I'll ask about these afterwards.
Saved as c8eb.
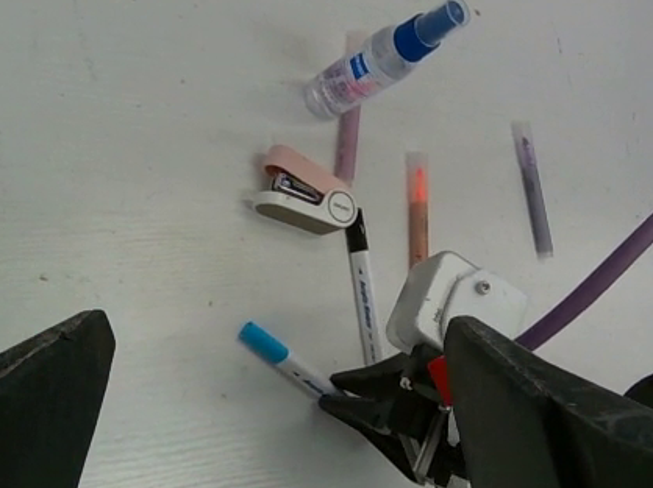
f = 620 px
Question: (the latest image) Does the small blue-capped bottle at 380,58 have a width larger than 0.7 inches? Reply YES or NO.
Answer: YES

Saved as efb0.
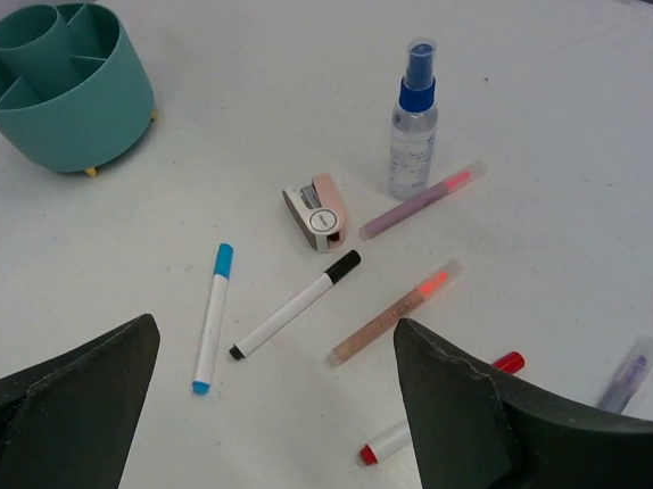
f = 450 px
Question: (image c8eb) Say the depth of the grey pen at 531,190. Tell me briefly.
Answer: Roughly 20.8 inches from the viewpoint.

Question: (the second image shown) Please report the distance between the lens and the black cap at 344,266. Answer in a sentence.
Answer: It's 13.5 inches away.

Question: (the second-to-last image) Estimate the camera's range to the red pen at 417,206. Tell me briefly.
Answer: Approximately 17.9 inches.

